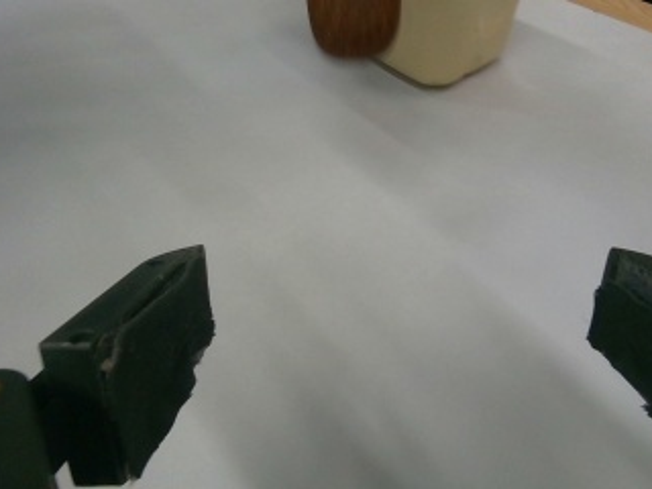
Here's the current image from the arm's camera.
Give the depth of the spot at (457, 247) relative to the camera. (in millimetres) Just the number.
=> 206
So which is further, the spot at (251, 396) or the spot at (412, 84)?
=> spot at (412, 84)
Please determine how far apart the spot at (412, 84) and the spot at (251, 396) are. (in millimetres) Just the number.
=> 219
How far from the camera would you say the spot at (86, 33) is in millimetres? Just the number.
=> 351
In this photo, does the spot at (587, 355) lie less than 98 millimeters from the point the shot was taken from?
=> No
